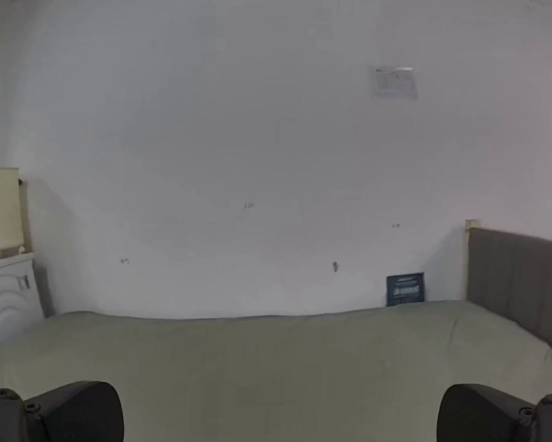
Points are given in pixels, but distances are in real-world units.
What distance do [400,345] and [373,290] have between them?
16.49 inches

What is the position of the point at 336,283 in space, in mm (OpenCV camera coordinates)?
(255, 261, 1153)

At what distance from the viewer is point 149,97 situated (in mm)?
1188

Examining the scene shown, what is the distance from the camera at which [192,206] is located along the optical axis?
1192 mm

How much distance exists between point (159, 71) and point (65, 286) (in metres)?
1.24

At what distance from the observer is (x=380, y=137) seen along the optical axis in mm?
1117

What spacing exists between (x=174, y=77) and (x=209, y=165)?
1.577ft

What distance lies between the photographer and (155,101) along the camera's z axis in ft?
3.89

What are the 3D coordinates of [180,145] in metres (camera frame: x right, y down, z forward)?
(-0.422, -0.338, 1.185)

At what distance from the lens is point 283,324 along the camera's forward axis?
1013mm

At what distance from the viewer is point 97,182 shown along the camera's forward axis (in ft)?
4.03

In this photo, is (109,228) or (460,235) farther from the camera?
(109,228)

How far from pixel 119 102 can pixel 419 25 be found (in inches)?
59.91

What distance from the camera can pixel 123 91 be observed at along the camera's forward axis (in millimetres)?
1198

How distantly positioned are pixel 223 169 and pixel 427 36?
118.9 centimetres

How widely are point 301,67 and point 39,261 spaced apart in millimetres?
1764

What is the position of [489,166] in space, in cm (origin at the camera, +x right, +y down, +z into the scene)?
(99.7, -28.1, 107.2)

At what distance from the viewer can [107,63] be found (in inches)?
47.21

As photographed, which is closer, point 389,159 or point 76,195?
point 389,159

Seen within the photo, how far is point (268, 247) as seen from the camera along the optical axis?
1.17 metres
